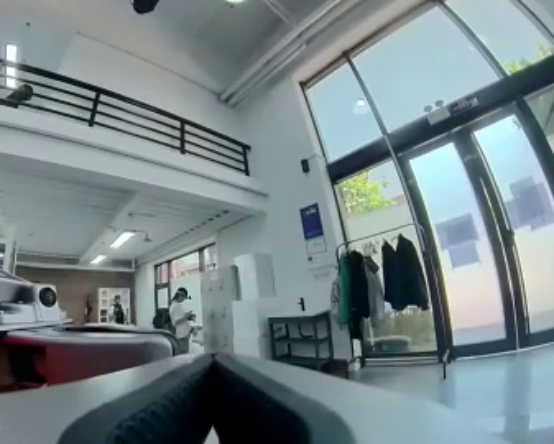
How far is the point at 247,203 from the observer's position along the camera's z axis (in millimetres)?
3703

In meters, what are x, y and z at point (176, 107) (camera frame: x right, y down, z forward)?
(-1.506, -1.815, 3.462)

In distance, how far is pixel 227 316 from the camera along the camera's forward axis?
11.889 feet

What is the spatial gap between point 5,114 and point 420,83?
4.855 meters

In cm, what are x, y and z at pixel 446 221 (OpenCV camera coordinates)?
(201.4, -0.9, 280.7)

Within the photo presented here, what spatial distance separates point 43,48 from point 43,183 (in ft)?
10.919

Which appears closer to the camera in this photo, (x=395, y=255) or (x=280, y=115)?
(x=395, y=255)

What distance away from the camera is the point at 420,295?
2.609 meters

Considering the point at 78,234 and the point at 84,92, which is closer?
the point at 84,92

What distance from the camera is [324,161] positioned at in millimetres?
3745

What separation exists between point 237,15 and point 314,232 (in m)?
4.031

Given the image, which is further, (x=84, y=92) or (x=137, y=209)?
(x=137, y=209)

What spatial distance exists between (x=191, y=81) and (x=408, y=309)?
15.790 ft

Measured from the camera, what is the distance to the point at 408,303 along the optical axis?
2.668 m

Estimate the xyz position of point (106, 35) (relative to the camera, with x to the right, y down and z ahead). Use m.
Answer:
(-2.543, -3.042, 2.776)

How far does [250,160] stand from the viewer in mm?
4353

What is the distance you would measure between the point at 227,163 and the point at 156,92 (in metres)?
1.598

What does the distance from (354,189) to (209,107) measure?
2790 mm

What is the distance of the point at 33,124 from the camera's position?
155.4 centimetres

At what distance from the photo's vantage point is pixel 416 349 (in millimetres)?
2675

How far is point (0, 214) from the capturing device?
2418mm
